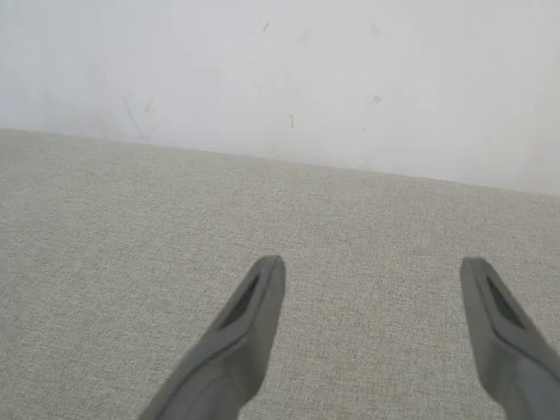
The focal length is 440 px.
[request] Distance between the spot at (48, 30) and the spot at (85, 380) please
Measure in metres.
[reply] 0.606
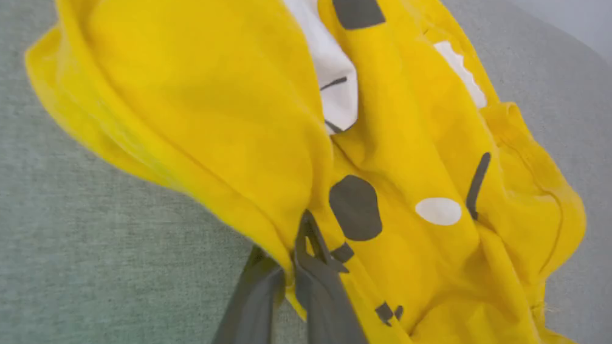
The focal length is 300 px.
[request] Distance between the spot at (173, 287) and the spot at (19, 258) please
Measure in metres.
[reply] 0.052
